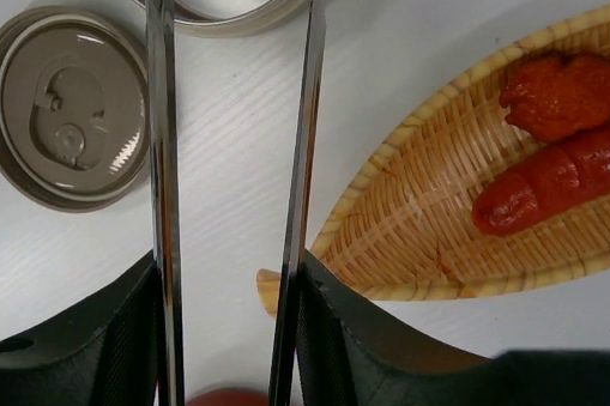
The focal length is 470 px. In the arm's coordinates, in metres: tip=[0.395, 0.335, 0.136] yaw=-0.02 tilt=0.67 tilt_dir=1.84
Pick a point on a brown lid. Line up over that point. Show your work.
Brown lid: at (62, 74)
Spot straight below the gripper: (276, 175)
Offset right in the image ≈ -0.126 m
Offset up in the image ≈ 0.052 m
Image right, in the arm's axes = (cos(yaw), sin(yaw)) = (cos(-0.02), sin(-0.02)) = (1.000, -0.020)
Image up, in the arm's axes = (-sin(yaw), cos(yaw)) = (0.020, 1.000)
Move = offset right * image right + offset up * image up = -0.126 * (1.000, -0.020) + 0.052 * (0.020, 1.000) = (-0.125, 0.055) m
Target = tip + move = (0.395, 0.335) + (-0.125, 0.055) = (0.270, 0.390) m
Distance to move = sqrt((-0.125)^2 + 0.055^2) = 0.137 m
Lined up already (within 0.02 m)? 0.137 >= 0.02, so no
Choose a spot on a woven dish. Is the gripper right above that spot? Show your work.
Woven dish: at (400, 238)
Spot straight below the gripper: (276, 175)
Offset right in the image ≈ 0.066 m
Offset up in the image ≈ -0.025 m
Image right, in the arm's axes = (cos(yaw), sin(yaw)) = (cos(-0.02), sin(-0.02)) = (1.000, -0.020)
Image up, in the arm's axes = (-sin(yaw), cos(yaw)) = (0.020, 1.000)
Move = offset right * image right + offset up * image up = 0.066 * (1.000, -0.020) + (-0.025) * (0.020, 1.000) = (0.066, -0.026) m
Target = tip + move = (0.395, 0.335) + (0.066, -0.026) = (0.461, 0.309) m
Distance to move = sqrt(0.066^2 + (-0.026)^2) = 0.071 m
Lined up (within 0.02 m)? 0.071 >= 0.02, so no
